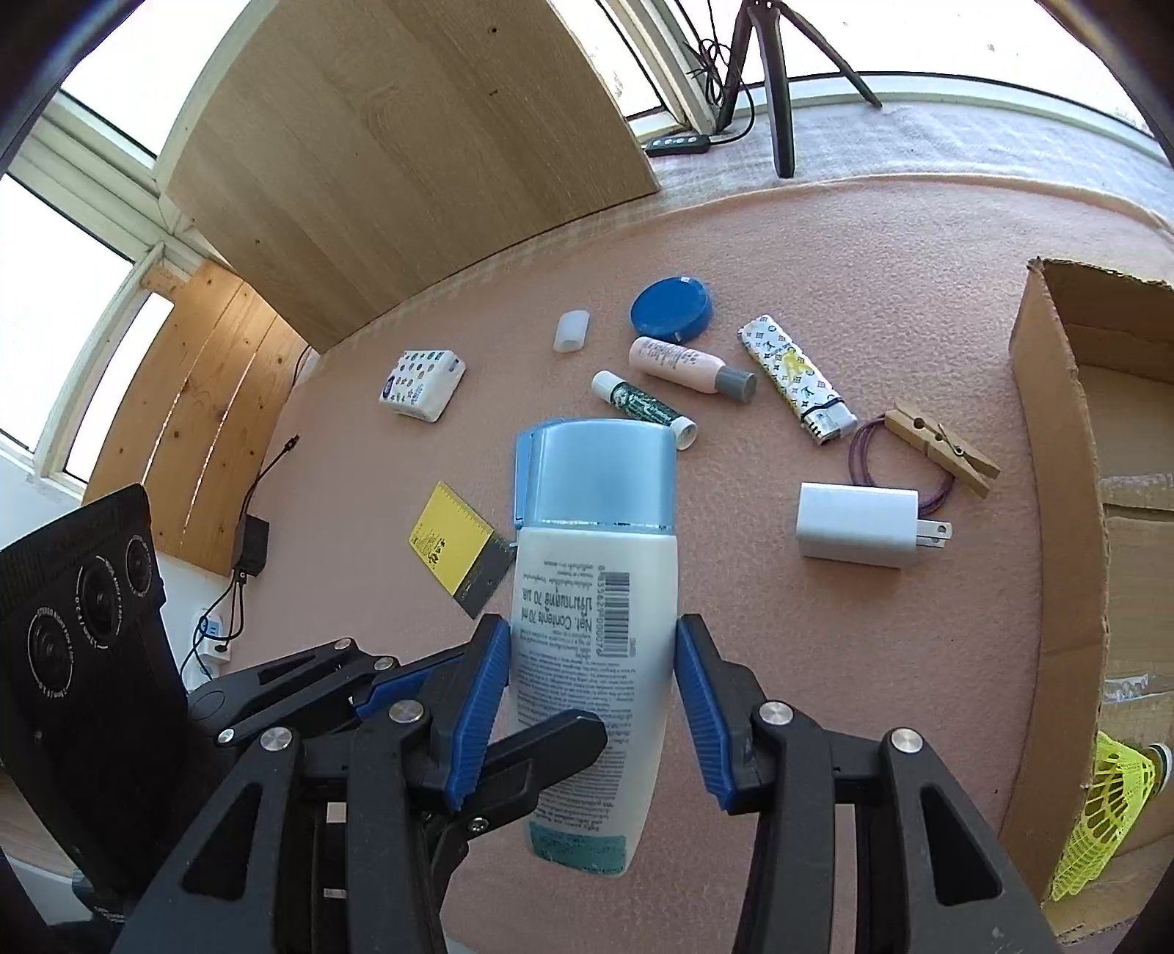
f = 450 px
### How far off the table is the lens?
Around 0.195 m.

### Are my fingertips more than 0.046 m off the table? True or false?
True.

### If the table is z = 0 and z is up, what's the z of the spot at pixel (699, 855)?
Around 0.000 m.

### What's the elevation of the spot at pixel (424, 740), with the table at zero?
Around 0.136 m.

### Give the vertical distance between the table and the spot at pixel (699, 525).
Around 0.000 m.

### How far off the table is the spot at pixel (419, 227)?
Around 0.070 m.

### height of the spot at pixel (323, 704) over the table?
Around 0.123 m.

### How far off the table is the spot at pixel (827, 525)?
Around 0.034 m.

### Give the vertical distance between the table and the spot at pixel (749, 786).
Around 0.116 m.

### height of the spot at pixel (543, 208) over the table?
Around 0.023 m.

